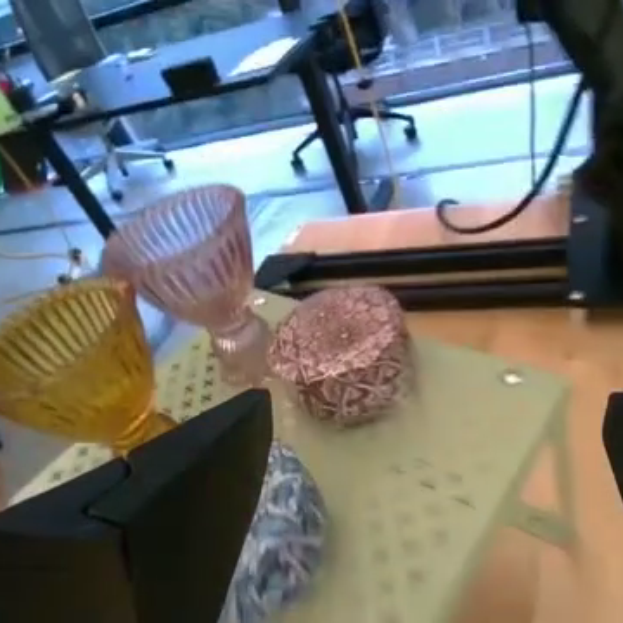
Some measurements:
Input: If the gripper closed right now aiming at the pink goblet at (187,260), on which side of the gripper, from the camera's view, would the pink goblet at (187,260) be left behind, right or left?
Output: left
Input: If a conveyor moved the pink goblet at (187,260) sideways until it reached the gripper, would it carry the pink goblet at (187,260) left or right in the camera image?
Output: right
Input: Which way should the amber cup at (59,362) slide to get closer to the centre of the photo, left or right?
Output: right
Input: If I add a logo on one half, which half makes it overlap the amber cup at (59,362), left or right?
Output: left
